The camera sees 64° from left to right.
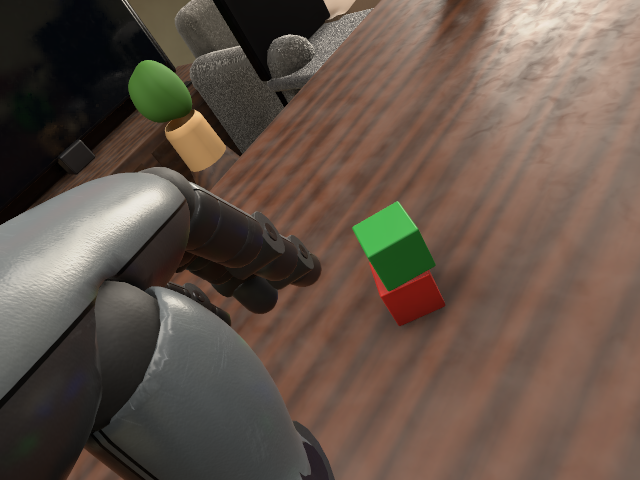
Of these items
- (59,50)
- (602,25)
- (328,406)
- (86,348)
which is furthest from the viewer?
(59,50)

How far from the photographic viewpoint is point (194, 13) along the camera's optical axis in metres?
2.117

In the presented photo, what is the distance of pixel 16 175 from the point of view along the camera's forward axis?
203.1 cm

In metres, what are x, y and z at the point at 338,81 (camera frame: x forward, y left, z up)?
(0.974, -0.035, 0.299)

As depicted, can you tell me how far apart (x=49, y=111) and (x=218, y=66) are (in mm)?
713

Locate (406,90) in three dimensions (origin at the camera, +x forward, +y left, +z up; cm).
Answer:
(82.7, -13.9, 24.0)

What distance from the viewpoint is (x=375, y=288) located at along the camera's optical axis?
0.555 meters

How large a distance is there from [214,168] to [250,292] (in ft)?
5.614

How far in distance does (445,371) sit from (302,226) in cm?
31.4

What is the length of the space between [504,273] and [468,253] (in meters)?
0.048

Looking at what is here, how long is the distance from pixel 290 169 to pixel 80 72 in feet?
5.719

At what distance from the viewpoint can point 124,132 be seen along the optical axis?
2.285 m

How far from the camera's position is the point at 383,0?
116.7 cm

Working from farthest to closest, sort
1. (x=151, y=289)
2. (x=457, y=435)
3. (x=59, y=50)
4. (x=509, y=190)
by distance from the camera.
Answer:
1. (x=59, y=50)
2. (x=509, y=190)
3. (x=457, y=435)
4. (x=151, y=289)

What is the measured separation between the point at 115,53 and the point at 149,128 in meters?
0.404

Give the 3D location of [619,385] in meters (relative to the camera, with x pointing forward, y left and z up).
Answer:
(0.374, -0.217, -0.106)

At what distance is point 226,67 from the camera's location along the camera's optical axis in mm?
2022

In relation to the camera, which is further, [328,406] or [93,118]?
[93,118]

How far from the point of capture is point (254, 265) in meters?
0.173

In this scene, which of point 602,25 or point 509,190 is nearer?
point 509,190

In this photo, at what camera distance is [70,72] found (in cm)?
213.0

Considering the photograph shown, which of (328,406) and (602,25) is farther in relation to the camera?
(602,25)

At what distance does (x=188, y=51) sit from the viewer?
13.266ft
